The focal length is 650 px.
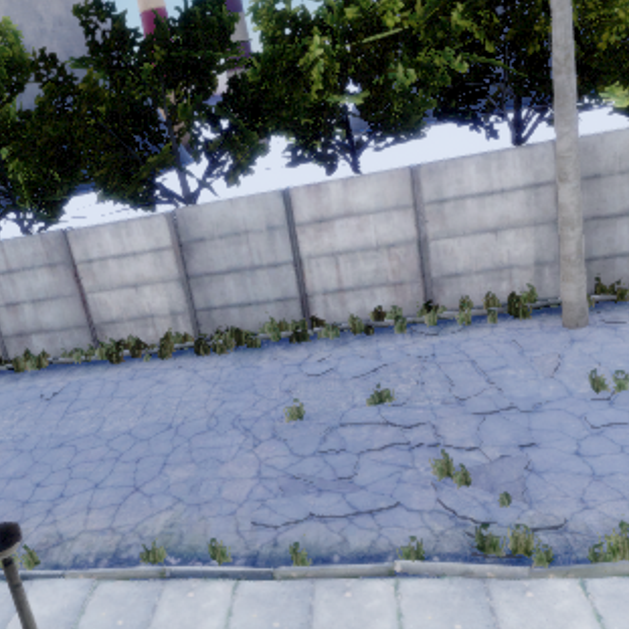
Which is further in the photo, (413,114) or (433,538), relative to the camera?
(413,114)

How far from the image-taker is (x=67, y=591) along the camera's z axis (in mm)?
8413

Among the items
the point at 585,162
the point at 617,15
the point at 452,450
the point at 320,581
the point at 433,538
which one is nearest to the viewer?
the point at 320,581

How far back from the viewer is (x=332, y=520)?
31.2ft

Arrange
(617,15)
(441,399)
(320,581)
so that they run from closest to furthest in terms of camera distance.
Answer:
(320,581) < (441,399) < (617,15)

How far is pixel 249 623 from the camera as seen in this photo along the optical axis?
7.73 metres

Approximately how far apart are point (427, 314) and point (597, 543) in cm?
816

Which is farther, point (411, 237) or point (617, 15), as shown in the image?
point (617, 15)

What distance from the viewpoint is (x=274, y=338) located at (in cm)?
1683

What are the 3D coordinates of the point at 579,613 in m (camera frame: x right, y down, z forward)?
(2.70, 3.18, 7.61)

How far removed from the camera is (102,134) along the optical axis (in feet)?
59.8

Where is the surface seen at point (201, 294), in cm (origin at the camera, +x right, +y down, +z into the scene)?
(-314, -55, 1717)

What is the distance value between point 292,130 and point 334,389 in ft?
27.0

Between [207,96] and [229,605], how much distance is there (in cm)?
1415

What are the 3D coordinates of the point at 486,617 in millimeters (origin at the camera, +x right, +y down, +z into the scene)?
(1783, 3321, 7621)

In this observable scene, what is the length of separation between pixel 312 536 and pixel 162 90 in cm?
1397

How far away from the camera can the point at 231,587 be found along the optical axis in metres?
8.34

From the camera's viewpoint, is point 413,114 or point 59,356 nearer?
point 59,356

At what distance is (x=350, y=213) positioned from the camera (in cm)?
1634

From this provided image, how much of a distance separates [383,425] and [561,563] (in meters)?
4.11

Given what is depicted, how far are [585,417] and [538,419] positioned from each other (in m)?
0.66

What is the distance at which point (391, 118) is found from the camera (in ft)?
62.9

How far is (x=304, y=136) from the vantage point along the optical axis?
63.1 feet
